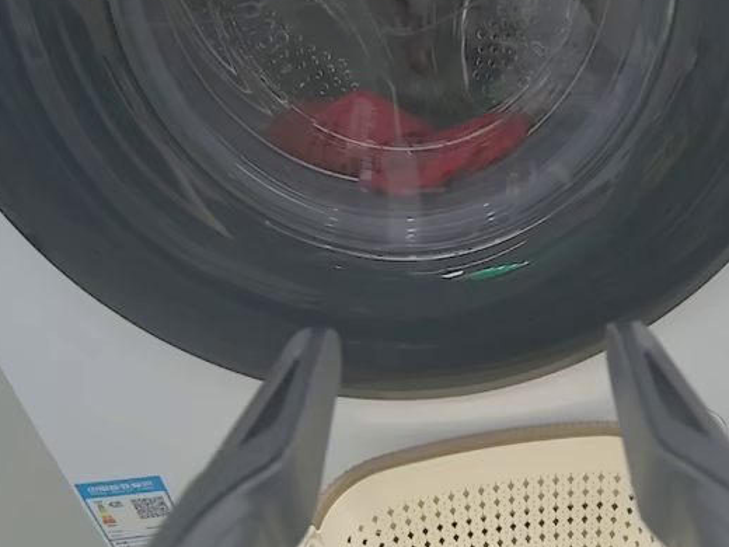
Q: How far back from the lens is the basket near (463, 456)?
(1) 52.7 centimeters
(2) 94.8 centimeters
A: (1)
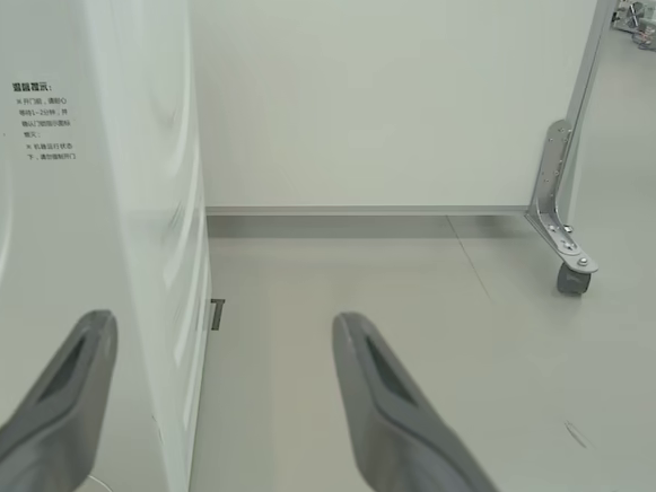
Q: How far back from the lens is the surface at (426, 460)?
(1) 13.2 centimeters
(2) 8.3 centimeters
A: (2)
